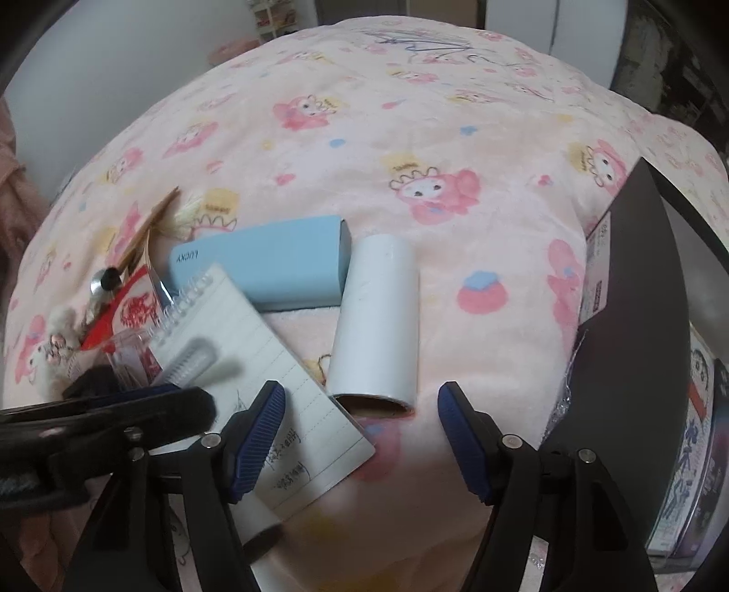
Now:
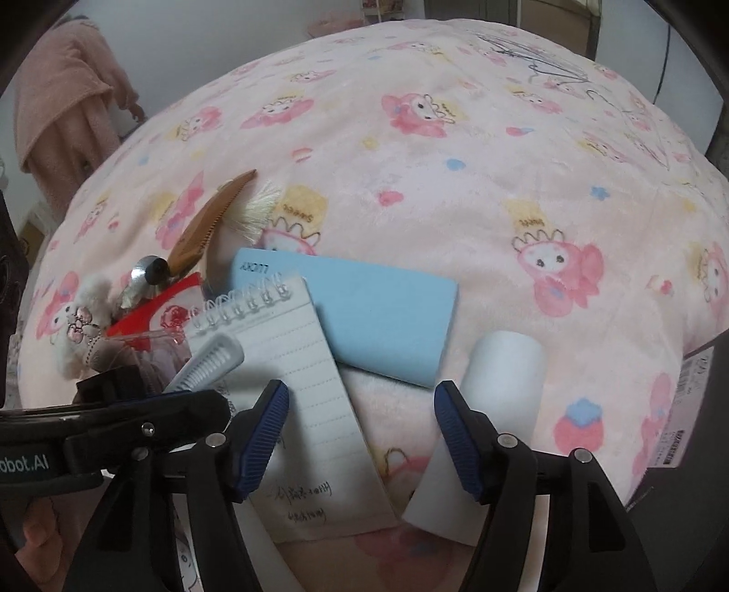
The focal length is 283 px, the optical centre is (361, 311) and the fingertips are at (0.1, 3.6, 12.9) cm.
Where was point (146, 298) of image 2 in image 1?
[106, 303]
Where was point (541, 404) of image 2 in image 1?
[427, 279]
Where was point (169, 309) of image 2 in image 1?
[125, 304]
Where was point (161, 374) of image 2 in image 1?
[132, 371]
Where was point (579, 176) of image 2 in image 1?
[449, 124]
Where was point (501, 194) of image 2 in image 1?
[377, 153]
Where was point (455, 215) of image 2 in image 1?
[337, 176]
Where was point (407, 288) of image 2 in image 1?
[302, 230]
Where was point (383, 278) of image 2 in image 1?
[283, 228]
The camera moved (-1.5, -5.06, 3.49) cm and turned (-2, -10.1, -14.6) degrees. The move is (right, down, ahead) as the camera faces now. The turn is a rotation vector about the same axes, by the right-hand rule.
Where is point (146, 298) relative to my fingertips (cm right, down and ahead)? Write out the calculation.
Match in image 1: (106, 303)
Lens distortion: too large to triangulate
Estimated depth ~ 14.2 cm
Right of the camera ~ -13.7 cm
Down from the camera ~ -0.8 cm
From the fingertips = (right, down, depth) - fingertips = (-13.7, -0.8, 14.2) - (0.1, 3.6, 12.9) = (-13.8, -4.4, 1.3) cm
Between the fingers? no
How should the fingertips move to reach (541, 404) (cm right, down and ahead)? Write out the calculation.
Match in image 1: (427, 279)
Lens distortion: too large to triangulate
Estimated depth ~ 11.3 cm
Right of the camera ~ 8.9 cm
Down from the camera ~ 4.6 cm
From the fingertips = (right, down, depth) - fingertips = (8.9, 4.6, 11.3) - (0.1, 3.6, 12.9) = (8.8, 1.0, -1.6) cm
Between the fingers? no
